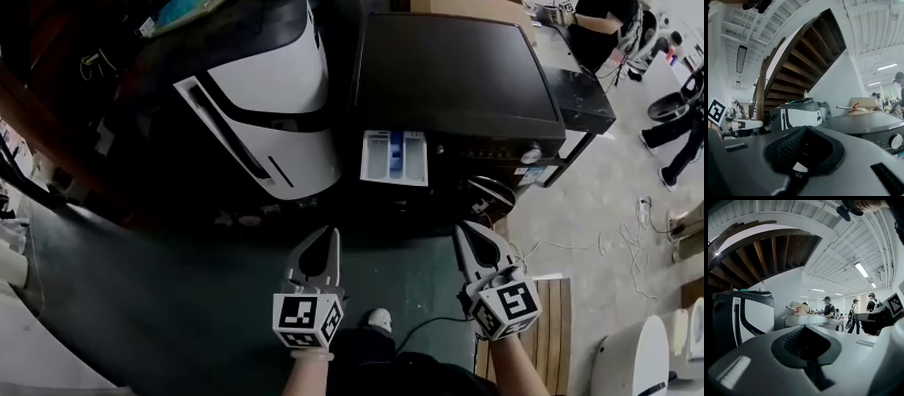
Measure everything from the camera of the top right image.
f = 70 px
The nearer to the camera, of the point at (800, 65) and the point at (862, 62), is the point at (800, 65).
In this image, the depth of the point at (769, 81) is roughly 1.33 m.
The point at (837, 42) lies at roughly 1.38 m from the camera.
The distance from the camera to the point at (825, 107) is 1.44 m.
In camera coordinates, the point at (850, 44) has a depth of 1.22 m.
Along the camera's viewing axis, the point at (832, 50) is 1.51 m out.
